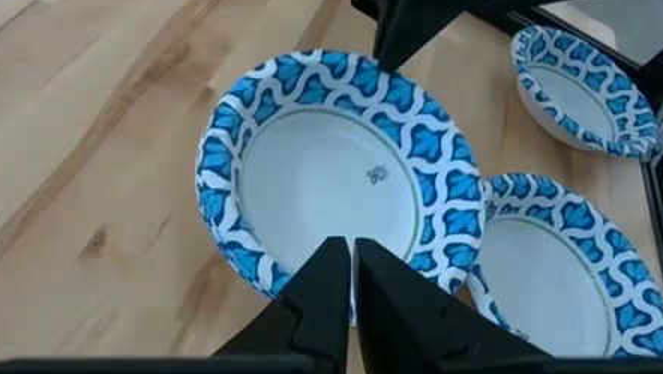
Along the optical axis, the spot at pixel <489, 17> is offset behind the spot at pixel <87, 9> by 24.3 centimetres.
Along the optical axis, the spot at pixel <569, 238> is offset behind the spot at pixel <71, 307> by 16.6 centimetres.
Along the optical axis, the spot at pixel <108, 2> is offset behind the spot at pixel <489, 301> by 6.4 centimetres.
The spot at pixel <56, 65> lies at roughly 33.1 centimetres from the camera.
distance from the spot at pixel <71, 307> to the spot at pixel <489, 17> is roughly 56.5 centimetres
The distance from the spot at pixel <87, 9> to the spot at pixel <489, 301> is 36.6 centimetres.
